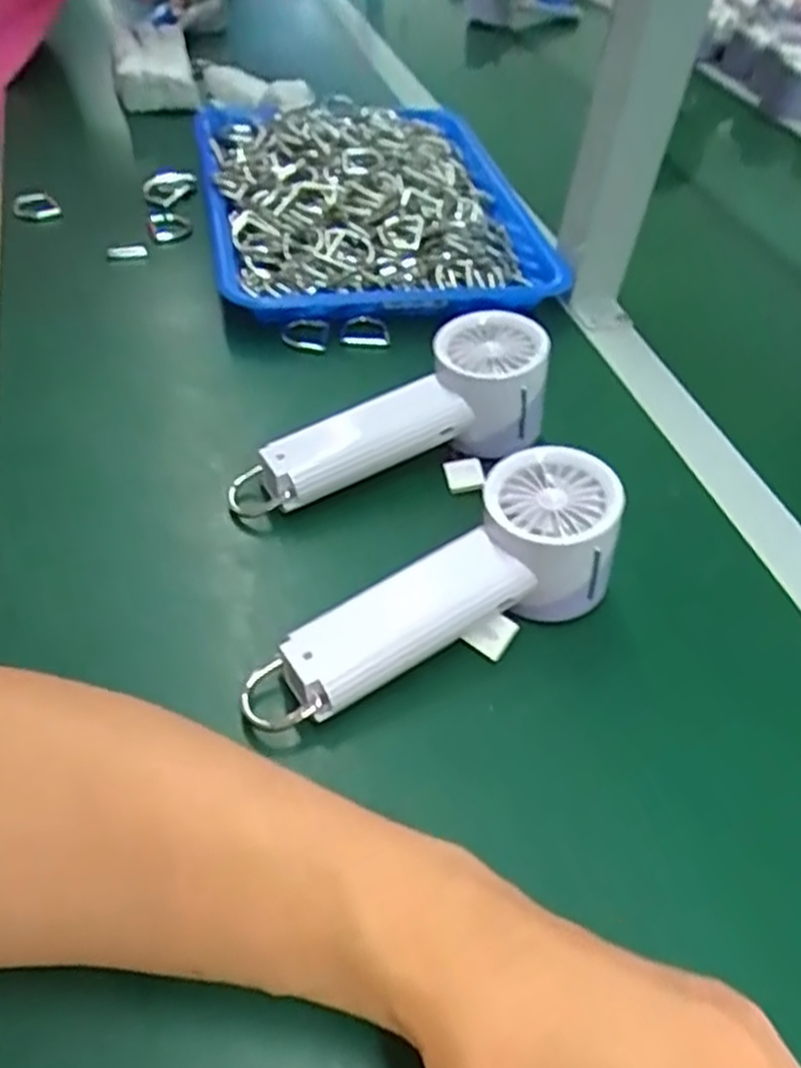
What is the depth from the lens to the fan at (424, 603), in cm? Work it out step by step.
Opposite edges: (262, 731), (597, 458)
Actual size across the view ≈ 20.2 cm
Size in the image = √((597 - 262)² + (731 - 458)²) = 432 px
Focal length ≈ 790 px
Distance = focal length × actual size / size in the image = 790 × 20.2 / 432 = 36.9 cm
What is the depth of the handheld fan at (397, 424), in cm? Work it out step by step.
Opposite edges: (228, 488), (544, 405)
Actual size across the view ≈ 18.5 cm
Size in the image = √((544 - 228)² + (488 - 405)²) = 327 px
Distance = focal length × actual size / size in the image = 790 × 18.5 / 327 = 44.7 cm
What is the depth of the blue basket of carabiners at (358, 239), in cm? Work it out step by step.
Opposite edges: (215, 280), (567, 263)
Actual size across the view ≈ 28.1 cm
Size in the image = √((567 - 215)² + (280 - 263)²) = 352 px
Distance = focal length × actual size / size in the image = 790 × 28.1 / 352 = 63.1 cm
